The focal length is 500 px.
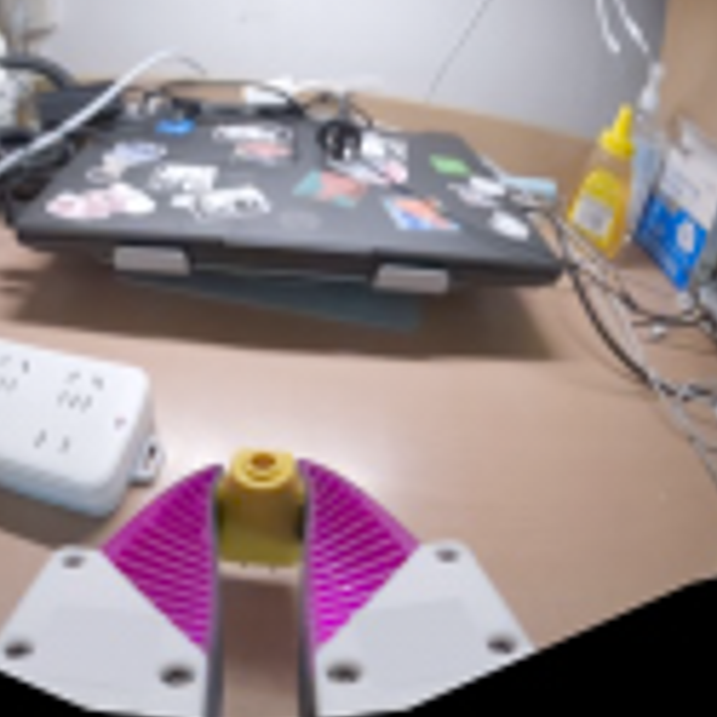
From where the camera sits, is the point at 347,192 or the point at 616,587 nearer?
the point at 616,587

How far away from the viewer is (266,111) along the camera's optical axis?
1.437ft

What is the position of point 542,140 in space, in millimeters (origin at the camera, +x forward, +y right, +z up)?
(533, 232, 244)

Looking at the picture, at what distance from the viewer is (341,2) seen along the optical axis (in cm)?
54.5

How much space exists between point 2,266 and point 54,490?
220 mm

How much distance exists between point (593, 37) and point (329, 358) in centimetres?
66.7

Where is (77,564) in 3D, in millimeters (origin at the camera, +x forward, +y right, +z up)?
(90, -57, -48)

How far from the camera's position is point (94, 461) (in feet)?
0.602

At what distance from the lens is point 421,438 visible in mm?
269

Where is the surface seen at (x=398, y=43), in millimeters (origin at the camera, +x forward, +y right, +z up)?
(590, 75, 421)

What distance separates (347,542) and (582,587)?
170 mm

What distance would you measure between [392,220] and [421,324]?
73 millimetres

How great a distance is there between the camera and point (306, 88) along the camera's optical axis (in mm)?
447

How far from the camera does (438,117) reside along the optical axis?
1.649 ft

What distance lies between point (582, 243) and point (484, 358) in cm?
21.0

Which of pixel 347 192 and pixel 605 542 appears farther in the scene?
pixel 347 192

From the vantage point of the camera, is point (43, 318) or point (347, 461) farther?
point (43, 318)

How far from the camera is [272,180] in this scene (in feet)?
1.083

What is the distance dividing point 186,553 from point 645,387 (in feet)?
1.122

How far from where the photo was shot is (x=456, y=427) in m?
0.278

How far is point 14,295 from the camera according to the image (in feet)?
0.926

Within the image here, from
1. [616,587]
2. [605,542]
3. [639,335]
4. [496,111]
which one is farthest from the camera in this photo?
[496,111]

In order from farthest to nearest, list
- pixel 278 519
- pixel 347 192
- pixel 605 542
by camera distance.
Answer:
1. pixel 347 192
2. pixel 605 542
3. pixel 278 519
